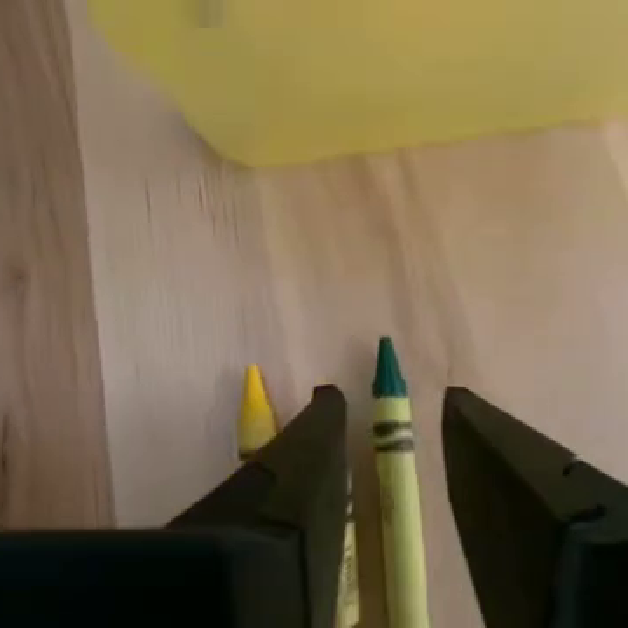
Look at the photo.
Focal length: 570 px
<question>Using only one horizontal arrow key, which one, right or left, walks a crosshair from the yellow crayon near [255, 414] onto the green crayon near [391, 457]?</question>
<answer>right</answer>
<question>In the picture, if the yellow crayon near [255, 414] slid a little to the left, would the sideways gap between the yellow crayon near [255, 414] and the green crayon near [391, 457] widen?</question>
<answer>yes</answer>
